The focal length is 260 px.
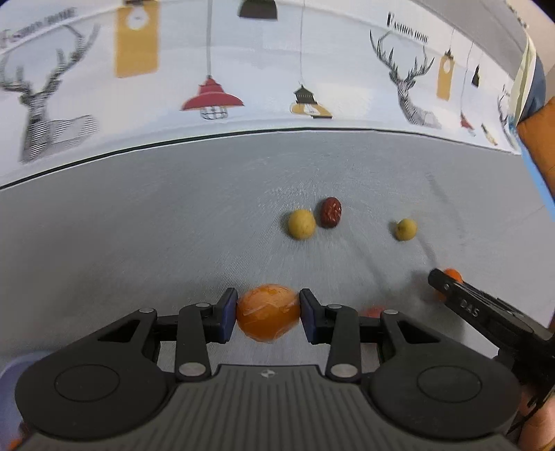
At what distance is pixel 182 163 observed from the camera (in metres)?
0.254

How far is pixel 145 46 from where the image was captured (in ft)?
0.801

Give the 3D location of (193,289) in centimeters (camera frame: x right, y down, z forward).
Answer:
(-6.3, 4.7, 20.3)

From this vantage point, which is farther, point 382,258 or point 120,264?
point 382,258

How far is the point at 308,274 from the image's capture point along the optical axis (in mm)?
231

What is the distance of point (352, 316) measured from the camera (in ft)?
0.308

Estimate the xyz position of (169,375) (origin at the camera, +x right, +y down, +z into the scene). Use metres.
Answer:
(-0.027, 0.039, 0.058)

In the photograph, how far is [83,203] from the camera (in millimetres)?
210

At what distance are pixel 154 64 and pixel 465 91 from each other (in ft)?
2.302

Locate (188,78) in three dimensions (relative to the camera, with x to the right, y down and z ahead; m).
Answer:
(-0.108, -0.203, 0.286)

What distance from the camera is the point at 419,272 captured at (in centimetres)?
25.7

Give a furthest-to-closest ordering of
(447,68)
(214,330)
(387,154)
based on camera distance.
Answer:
(447,68) > (387,154) > (214,330)

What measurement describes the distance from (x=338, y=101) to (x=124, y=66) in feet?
1.051

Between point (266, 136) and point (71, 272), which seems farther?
point (266, 136)

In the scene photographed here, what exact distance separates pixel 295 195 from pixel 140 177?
163 millimetres

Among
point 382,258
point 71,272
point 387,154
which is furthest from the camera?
point 387,154

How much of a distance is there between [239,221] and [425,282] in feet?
0.717

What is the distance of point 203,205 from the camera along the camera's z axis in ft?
0.783

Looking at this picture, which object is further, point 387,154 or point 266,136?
point 387,154

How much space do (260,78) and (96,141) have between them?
0.769 ft

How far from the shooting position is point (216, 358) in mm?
182

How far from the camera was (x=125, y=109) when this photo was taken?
26.4 cm

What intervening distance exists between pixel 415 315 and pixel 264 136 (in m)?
0.266
